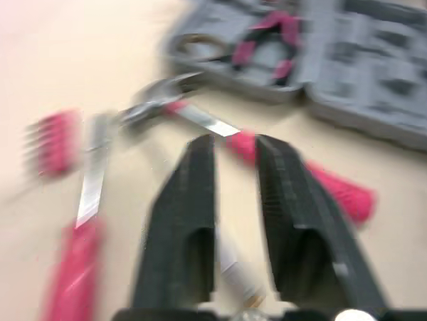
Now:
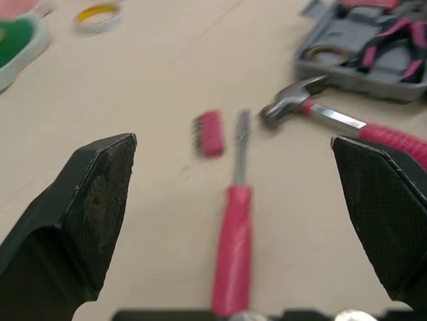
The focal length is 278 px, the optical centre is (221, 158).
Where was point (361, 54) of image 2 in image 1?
[237, 48]
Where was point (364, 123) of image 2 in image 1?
[234, 129]
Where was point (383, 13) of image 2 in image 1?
[260, 1]
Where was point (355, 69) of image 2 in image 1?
[230, 65]
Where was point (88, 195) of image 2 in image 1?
on the gripper
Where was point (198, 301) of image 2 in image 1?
out of view
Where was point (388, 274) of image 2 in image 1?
on the gripper
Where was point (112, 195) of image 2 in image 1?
on the gripper
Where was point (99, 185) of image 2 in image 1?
on the gripper
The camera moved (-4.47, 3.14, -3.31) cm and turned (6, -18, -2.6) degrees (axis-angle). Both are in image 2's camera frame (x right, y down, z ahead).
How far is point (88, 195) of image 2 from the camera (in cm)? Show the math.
Match in image 1: it moves with the camera, so can't triangulate
Depth by eye ~ 6.3 cm
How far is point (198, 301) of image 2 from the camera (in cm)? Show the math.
Match in image 1: out of view, so can't triangulate
Depth by eye ~ 17.4 cm
